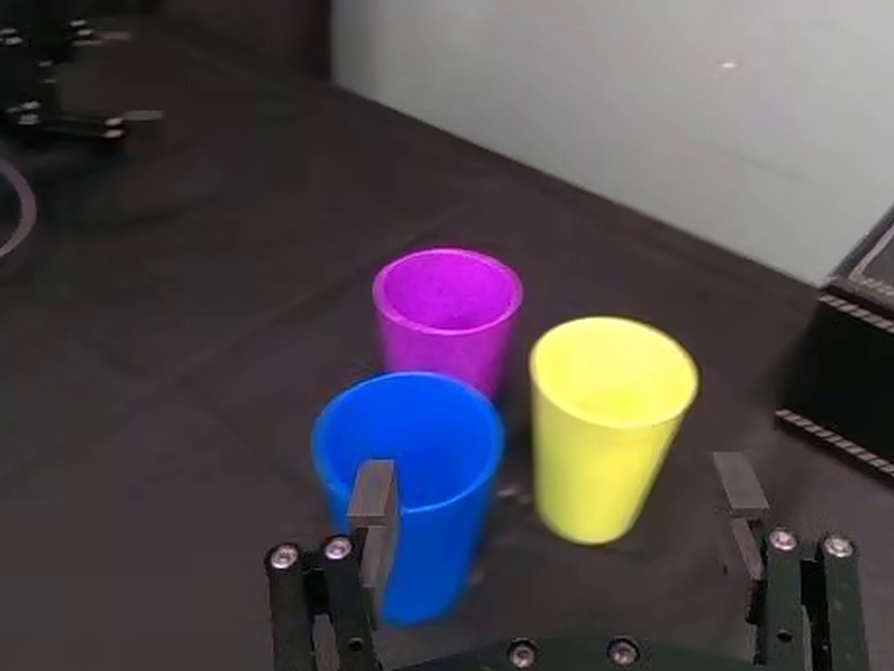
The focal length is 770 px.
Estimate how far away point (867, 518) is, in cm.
35.2
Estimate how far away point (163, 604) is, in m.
0.289
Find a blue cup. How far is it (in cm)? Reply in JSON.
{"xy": [433, 423], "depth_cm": 30.0}
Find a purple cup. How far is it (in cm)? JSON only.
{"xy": [447, 301], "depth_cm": 38.0}
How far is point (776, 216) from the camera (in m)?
0.790
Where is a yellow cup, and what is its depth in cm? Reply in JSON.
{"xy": [615, 381], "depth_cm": 33.9}
